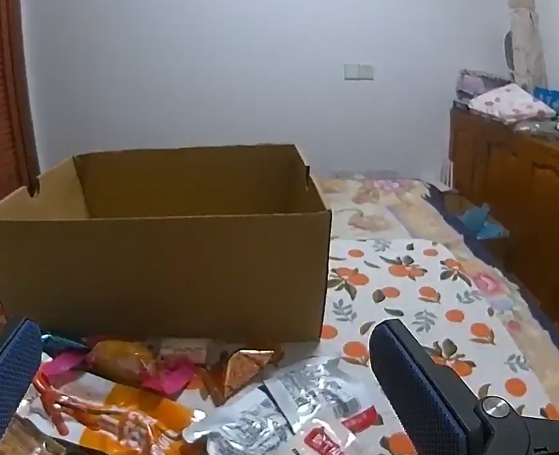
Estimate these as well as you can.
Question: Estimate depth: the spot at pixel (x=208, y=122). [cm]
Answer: 217.3 cm

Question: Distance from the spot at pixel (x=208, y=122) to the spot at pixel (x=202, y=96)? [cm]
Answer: 15.7 cm

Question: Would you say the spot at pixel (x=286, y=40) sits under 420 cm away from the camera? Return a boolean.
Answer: true

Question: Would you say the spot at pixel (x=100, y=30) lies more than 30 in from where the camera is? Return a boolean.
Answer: true

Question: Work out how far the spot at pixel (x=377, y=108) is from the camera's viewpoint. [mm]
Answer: 2192 mm

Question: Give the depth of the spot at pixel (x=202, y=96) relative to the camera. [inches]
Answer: 83.1 in

